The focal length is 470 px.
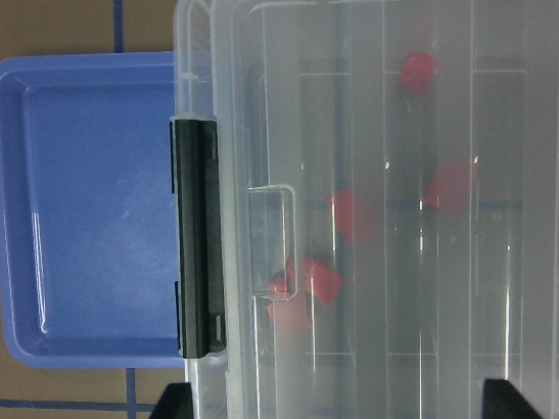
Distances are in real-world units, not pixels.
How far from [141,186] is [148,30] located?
0.167 m

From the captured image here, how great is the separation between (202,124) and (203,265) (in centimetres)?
10.3

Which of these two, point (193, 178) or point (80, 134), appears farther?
point (80, 134)

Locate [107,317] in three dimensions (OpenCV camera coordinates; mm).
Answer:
(-195, 123, 544)

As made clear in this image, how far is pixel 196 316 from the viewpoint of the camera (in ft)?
1.150

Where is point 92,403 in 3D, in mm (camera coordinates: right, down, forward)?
(-218, 226, 555)

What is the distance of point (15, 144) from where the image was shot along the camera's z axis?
52.6 cm

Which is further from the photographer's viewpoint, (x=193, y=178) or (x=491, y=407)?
(x=193, y=178)

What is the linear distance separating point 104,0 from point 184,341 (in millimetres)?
380

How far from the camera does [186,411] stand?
137mm

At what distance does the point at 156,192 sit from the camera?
527mm

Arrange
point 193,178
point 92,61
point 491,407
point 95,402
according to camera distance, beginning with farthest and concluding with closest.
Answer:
point 95,402 > point 92,61 > point 193,178 > point 491,407

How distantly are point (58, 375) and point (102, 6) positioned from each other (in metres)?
0.417

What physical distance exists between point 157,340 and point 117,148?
0.717 feet

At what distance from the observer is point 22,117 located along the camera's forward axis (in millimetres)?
531

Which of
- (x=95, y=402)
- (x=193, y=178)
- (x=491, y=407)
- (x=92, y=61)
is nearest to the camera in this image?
(x=491, y=407)

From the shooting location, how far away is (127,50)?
1.704ft

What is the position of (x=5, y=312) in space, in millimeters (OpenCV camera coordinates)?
(-301, 113, 530)

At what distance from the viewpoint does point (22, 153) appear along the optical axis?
0.532m

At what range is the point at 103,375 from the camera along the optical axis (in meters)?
0.551

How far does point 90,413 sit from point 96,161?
0.293m

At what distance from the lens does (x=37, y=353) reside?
53.2 cm
